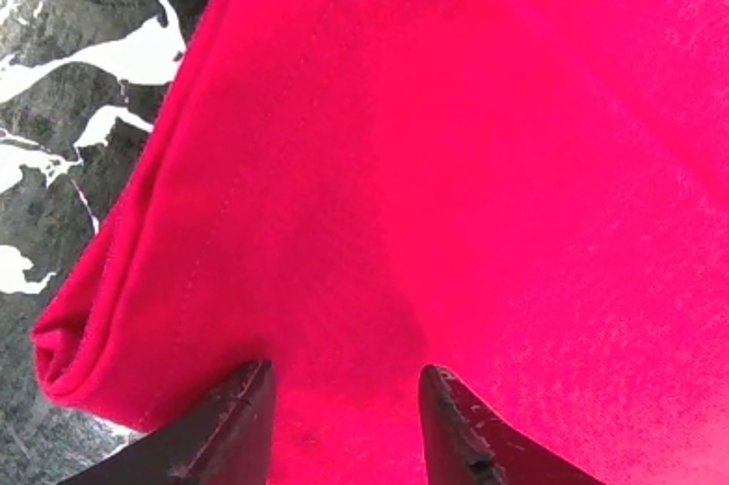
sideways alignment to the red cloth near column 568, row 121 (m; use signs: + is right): 0.045
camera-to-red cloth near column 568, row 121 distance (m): 0.146
